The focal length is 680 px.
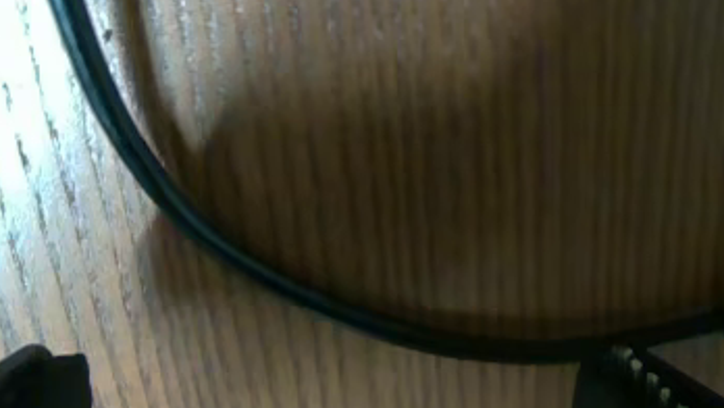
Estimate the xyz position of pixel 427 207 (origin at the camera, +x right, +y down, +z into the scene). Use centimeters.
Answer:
(1.1, 0.0, 11.7)

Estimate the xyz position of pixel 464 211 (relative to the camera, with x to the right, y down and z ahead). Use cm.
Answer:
(1.8, 0.1, 11.8)

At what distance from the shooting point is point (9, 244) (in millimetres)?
110

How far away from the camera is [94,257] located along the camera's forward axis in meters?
0.113

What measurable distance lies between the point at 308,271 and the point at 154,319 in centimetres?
2.8

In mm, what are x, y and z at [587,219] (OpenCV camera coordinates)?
(40, 3, 122)

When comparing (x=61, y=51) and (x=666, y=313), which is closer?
(x=61, y=51)

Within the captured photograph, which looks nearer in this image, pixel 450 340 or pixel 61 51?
pixel 61 51

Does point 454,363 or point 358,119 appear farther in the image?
point 454,363

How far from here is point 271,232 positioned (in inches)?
4.53

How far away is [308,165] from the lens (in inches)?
4.38

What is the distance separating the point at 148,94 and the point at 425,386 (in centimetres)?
7.4

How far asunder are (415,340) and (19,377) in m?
0.066

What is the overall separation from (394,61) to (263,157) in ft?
0.086

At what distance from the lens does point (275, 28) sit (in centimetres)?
10.2

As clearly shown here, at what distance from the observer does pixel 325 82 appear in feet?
0.348

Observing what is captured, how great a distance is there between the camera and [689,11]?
0.359ft

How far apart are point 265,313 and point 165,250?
0.021m

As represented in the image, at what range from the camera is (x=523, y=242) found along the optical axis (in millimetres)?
122

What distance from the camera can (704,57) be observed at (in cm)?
11.3

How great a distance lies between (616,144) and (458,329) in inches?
1.72
